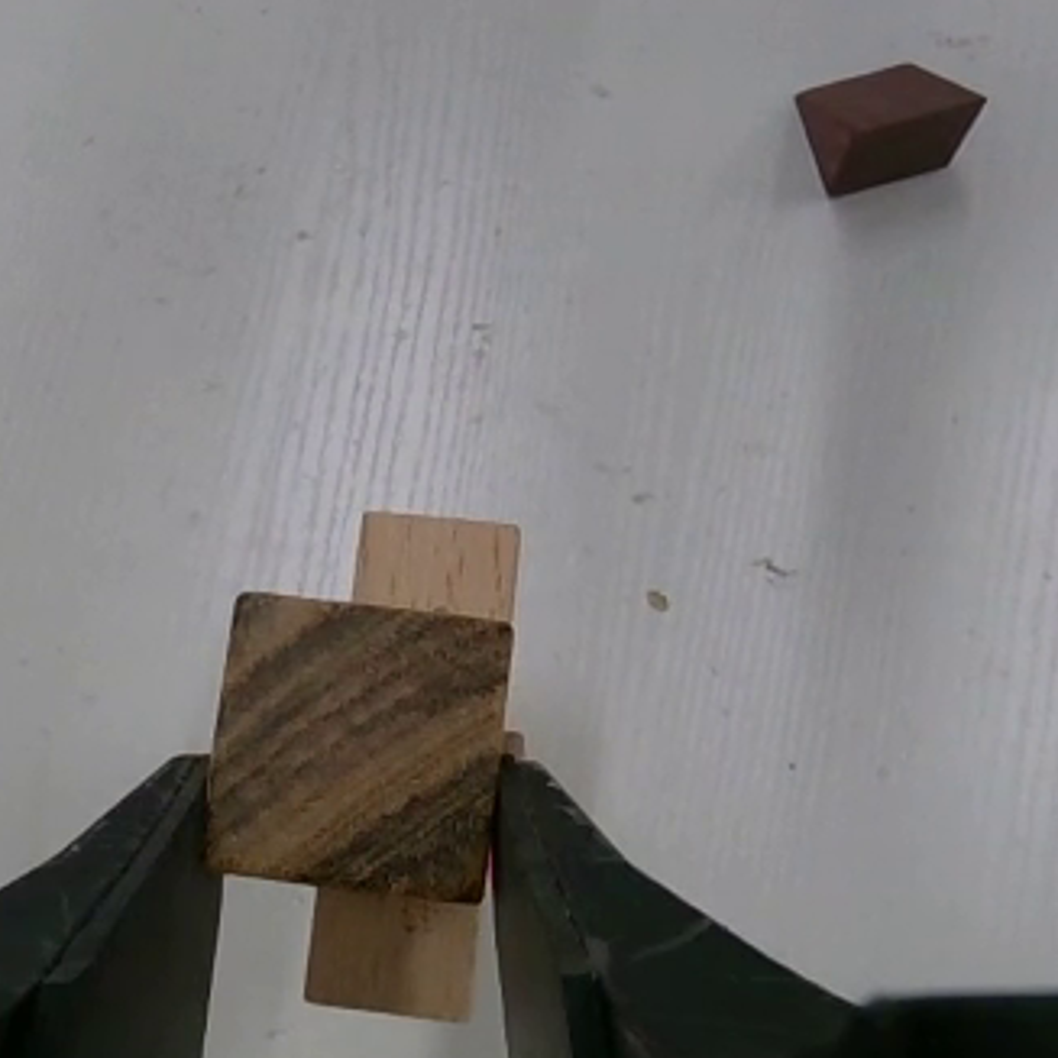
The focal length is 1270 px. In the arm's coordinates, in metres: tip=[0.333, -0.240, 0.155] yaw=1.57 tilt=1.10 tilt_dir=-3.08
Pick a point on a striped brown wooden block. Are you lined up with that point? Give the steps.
Striped brown wooden block: pixel (360, 739)
Where the gripper would land, going straight down: (351, 789)
Gap right in the image ≈ 0.005 m
Gap up in the image ≈ 0.004 m
Image right, in the arm's axes = (cos(yaw), sin(yaw)) = (cos(1.57), sin(1.57)) = (0.001, 1.000)
Image up, in the arm's axes = (-sin(yaw), cos(yaw)) = (-1.000, 0.001)
Move = gap right × image right + gap up × image up = 0.005 × (0.001, 1.000) + 0.004 × (-1.000, 0.001) = (-0.004, 0.005) m
Target = tip + move = (0.333, -0.240) + (-0.004, 0.005) = (0.329, -0.235) m
Length of the move = √((-0.004)² + 0.005²) = 0.006 m
Lined up (within 0.02 m)? 0.006 < 0.02, so yes
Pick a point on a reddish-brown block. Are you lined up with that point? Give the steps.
Reddish-brown block: pixel (891, 124)
Where the gripper would land, going straight down: (351, 789)
Gap right in the image ≈ 0.102 m
Gap up in the image ≈ 0.155 m
Image right, in the arm's axes = (cos(yaw), sin(yaw)) = (cos(1.57), sin(1.57)) = (0.001, 1.000)
Image up, in the arm's axes = (-sin(yaw), cos(yaw)) = (-1.000, 0.001)
Move = gap right × image right + gap up × image up = 0.102 × (0.001, 1.000) + 0.155 × (-1.000, 0.001) = (-0.155, 0.102) m
Target = tip + move = (0.333, -0.240) + (-0.155, 0.102) = (0.178, -0.138) m
Length of the move = √((-0.155)² + 0.102²) = 0.186 m
Lined up (within 0.02 m)? 0.186 ≥ 0.02, so no
